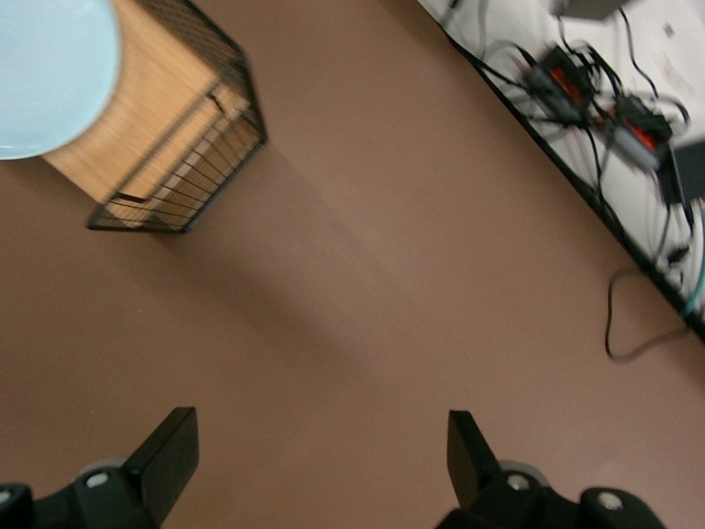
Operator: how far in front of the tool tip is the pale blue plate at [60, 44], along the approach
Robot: The forward distance from the fingertips along the tool axis to the pale blue plate is 20.8 cm.
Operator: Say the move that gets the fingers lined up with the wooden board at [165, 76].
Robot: Getting the TCP in line with the wooden board at [165, 76] takes 14.8 cm to the left and 19.7 cm up.
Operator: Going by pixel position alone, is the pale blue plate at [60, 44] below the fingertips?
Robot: No.
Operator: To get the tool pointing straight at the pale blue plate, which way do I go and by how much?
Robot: Lining the jaws up with the pale blue plate requires a translation of 22.7 cm to the left and 21.7 cm up.
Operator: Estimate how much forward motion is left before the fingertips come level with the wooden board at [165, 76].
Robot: Ignoring sideways offset, the wooden board at [165, 76] is ahead of the fingertips along the approach axis by 22.2 cm.
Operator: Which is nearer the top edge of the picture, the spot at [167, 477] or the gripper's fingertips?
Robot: The gripper's fingertips are nearer the top of the picture than the spot at [167, 477].
